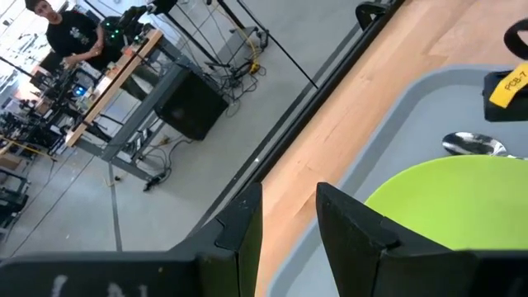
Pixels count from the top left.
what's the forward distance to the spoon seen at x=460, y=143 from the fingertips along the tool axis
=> 0.219 m
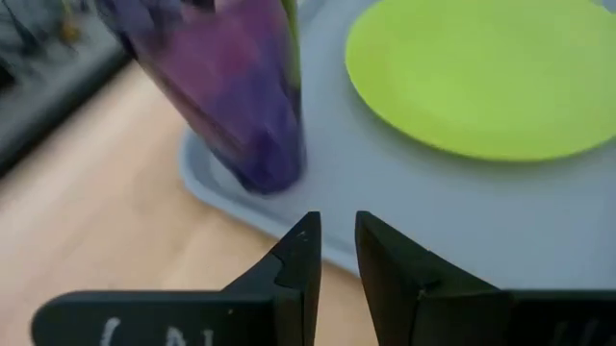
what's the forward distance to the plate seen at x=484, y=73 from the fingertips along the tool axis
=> 0.200 m
